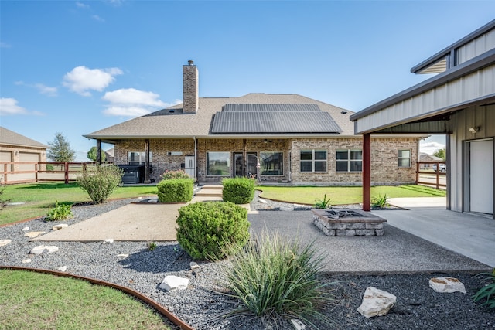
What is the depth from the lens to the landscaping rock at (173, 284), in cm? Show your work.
Opposite edges: (160, 283), (188, 283)
Physical size across the view: about 35.7 cm
Apparent size = 188 - 160 = 28 px
Focal length: about 250 px
Depth = focal length * physical size / apparent size = 250 * 35.7 / 28 = 318.8 cm
